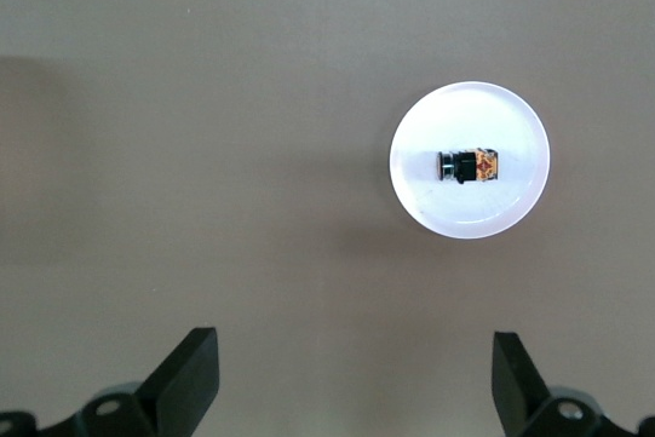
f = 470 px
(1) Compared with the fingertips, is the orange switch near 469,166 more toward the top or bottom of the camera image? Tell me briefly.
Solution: The orange switch near 469,166 is closer to the top edge than the fingertips.
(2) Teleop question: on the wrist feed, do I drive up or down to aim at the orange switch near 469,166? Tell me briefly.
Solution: Needs to go up.
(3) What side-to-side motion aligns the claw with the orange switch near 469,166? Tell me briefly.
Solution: My estimate is 10.3 centimetres right.
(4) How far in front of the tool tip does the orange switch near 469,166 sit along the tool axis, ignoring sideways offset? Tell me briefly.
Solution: About 37.1 centimetres, forward only.
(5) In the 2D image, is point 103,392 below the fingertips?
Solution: Yes.
